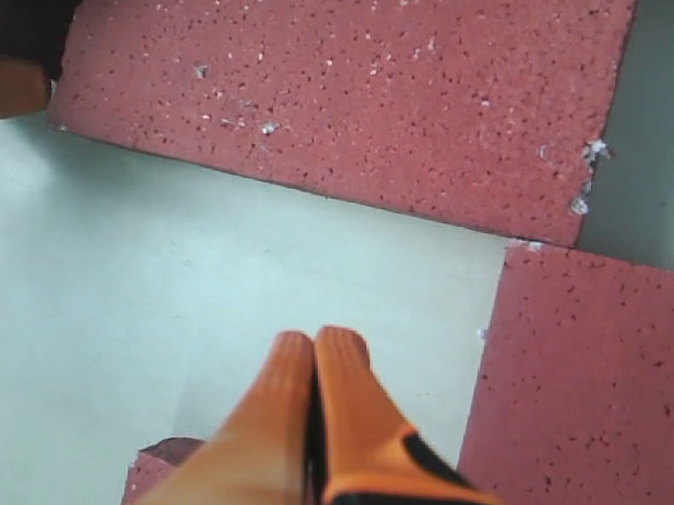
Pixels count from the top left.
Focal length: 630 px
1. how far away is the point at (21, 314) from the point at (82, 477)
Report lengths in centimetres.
around 9.5 cm
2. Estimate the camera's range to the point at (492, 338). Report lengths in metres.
around 0.219 m
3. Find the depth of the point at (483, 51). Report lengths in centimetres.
around 22.4 cm
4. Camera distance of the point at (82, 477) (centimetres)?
around 33.3 cm
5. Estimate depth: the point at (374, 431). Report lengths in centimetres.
around 8.3 cm
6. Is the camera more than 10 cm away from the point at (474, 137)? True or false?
true
